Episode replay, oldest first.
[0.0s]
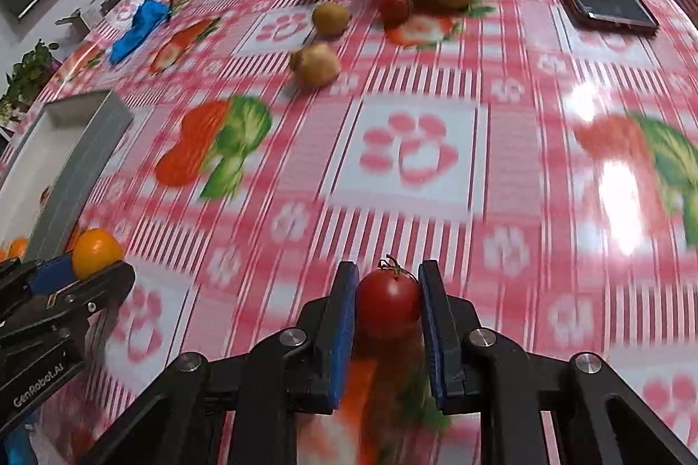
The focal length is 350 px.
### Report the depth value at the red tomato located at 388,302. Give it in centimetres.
10.3 cm

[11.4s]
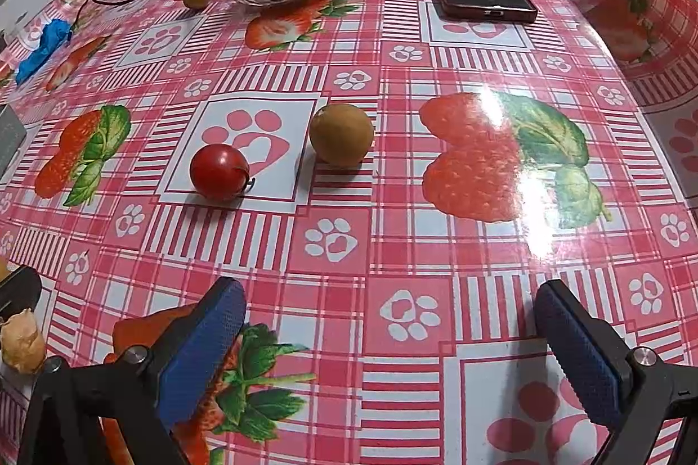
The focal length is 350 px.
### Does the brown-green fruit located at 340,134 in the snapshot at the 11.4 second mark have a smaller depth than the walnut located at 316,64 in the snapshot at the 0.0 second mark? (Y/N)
Y

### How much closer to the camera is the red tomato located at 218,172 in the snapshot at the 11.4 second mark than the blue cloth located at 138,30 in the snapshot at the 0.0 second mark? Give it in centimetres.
21.4 cm

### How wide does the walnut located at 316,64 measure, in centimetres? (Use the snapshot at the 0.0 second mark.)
2.8 cm

